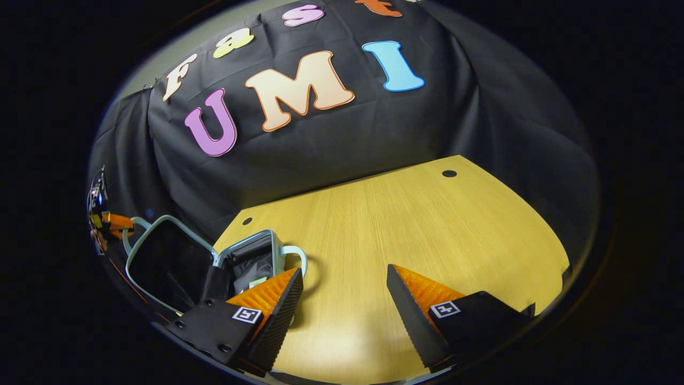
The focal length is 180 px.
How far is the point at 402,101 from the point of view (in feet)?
1.666

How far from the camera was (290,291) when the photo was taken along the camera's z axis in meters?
0.112

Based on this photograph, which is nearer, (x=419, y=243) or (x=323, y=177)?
(x=419, y=243)

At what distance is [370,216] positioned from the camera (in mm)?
491

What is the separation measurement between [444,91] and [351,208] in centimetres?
65.6

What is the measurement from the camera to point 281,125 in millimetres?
563

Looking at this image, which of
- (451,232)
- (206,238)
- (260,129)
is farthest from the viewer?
(206,238)

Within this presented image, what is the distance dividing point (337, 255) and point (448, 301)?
0.352m

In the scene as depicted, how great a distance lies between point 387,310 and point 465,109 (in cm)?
85.1

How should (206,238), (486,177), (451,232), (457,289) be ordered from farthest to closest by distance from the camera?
(206,238), (486,177), (451,232), (457,289)

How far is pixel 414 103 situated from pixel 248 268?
836 millimetres

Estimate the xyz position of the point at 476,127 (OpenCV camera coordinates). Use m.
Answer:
(0.619, -0.368, 0.531)

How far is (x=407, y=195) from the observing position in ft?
1.684

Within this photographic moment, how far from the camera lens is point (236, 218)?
77.0 cm

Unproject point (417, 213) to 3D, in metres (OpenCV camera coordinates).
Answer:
(0.206, 0.046, 0.436)

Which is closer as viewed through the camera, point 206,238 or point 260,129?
point 260,129

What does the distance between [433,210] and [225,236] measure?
839 millimetres

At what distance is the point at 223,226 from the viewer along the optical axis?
0.833 m

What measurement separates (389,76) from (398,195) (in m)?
0.503

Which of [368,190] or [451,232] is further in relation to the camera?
[368,190]

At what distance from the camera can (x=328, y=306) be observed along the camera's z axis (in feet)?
0.931

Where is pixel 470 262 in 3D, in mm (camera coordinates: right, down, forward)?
(263, 149, 252)

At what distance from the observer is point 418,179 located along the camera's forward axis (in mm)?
568
